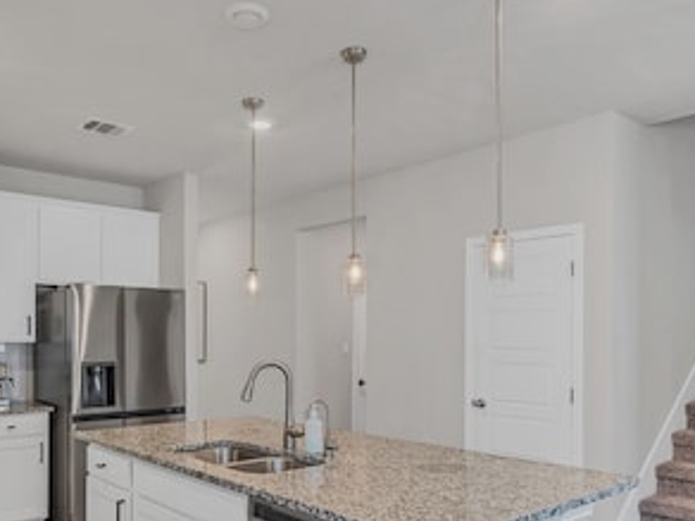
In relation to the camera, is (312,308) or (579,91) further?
(312,308)

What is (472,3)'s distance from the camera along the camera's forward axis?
2.71 metres

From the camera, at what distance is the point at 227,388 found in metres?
7.04

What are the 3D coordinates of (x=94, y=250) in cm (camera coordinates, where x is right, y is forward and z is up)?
(-192, 498, 6)

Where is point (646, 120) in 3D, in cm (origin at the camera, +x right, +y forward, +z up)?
(172, 420, 80)

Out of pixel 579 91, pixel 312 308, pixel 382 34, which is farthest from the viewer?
pixel 312 308

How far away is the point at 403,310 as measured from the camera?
16.6ft

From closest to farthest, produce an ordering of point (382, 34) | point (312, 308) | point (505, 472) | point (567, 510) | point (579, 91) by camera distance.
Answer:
point (567, 510), point (505, 472), point (382, 34), point (579, 91), point (312, 308)

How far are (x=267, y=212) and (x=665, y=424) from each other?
3.87 metres

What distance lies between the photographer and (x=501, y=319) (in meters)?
4.44

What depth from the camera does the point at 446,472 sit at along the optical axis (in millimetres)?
2334

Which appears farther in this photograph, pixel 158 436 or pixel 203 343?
pixel 203 343

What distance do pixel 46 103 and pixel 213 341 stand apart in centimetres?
392

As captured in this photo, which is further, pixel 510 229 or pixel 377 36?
pixel 510 229

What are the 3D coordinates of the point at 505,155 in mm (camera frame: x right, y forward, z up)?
(994, 4523, 652)

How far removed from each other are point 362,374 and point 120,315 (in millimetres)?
2344

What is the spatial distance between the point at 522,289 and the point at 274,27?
7.68 feet

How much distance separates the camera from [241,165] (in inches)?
201

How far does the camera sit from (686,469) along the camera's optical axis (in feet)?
13.9

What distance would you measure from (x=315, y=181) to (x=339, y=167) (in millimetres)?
511

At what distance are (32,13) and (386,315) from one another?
10.8 feet

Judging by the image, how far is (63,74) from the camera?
3.28 m

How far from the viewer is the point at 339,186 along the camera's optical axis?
5.78 metres
